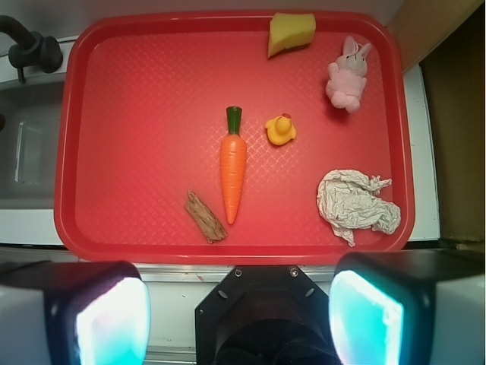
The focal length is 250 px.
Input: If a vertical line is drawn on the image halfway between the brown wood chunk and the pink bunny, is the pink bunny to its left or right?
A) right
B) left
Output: A)
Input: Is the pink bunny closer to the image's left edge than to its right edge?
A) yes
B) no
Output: B)
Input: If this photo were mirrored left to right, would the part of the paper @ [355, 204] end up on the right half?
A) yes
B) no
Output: B)
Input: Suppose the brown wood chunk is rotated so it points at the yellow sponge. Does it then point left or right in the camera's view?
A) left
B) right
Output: B)
